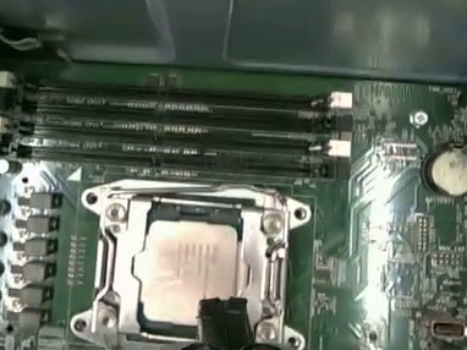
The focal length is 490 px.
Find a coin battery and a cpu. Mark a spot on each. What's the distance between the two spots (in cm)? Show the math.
Coin battery: pixel (449, 173), depth ≈ 21.4 cm
Cpu: pixel (186, 262), depth ≈ 21.1 cm
Difference in the image plane ≈ 12.3 cm
Depth difference = 21.4 - 21.1 = 0.3 cm
Straight-line distance = √(difference in the image plane² + depth difference²) = √(12.3² + 0.3²) = 12.3 cm
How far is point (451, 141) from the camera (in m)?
0.217
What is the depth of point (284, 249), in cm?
21.2
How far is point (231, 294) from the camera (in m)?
0.209
